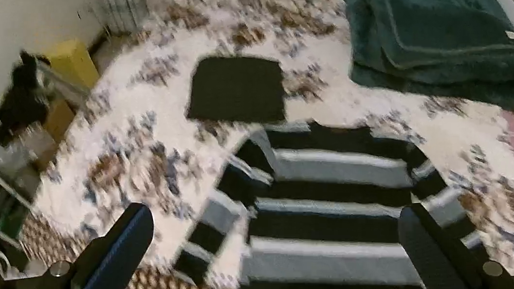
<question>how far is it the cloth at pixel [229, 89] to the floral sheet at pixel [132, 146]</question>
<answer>380 mm</answer>
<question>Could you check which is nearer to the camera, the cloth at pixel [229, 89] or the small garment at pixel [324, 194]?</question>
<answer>the small garment</answer>
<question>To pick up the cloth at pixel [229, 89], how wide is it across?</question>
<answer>307 mm</answer>
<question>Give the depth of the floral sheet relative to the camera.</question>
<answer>911 mm</answer>
